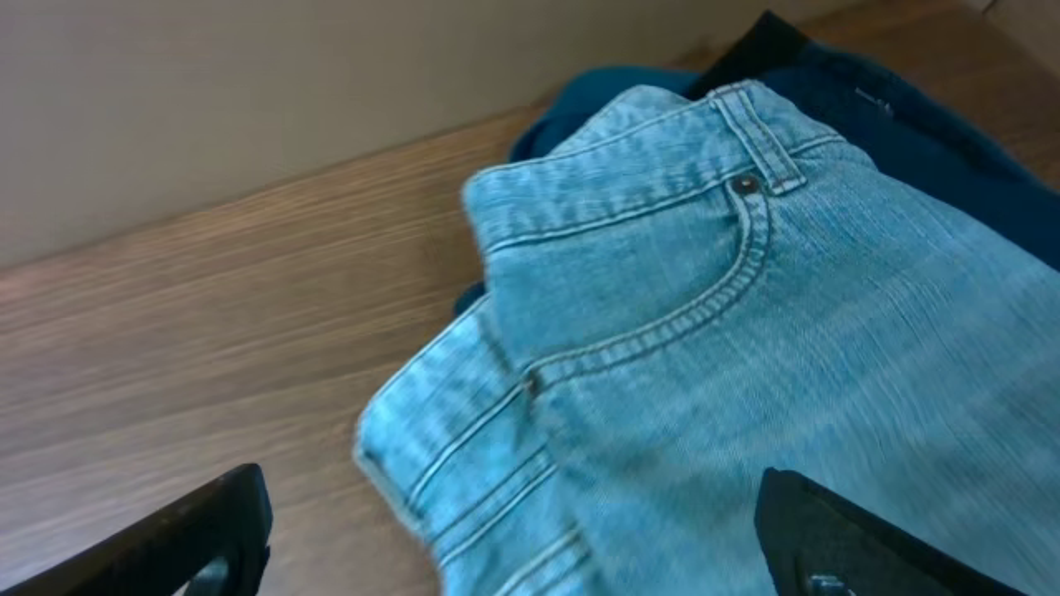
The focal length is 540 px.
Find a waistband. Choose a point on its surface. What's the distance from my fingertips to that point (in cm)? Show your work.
Where the fingertips would meet: pixel (523, 493), depth: about 9.5 cm
Waistband: pixel (547, 197), depth: about 20.6 cm
Ahead = object depth - fingertip depth = 20.6 - 9.5 = 11.1 cm
Right of the fingertips: about 0.9 cm
Down from the fingertips: about -7.2 cm
Distance = sqrt(ahead^2 + right^2 + down^2) = sqrt(11.1^2 + 0.9^2 + (-7.2)^2) = 13.3 cm
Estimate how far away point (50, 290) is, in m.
0.270
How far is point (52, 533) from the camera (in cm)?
21.7
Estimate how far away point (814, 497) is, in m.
0.080
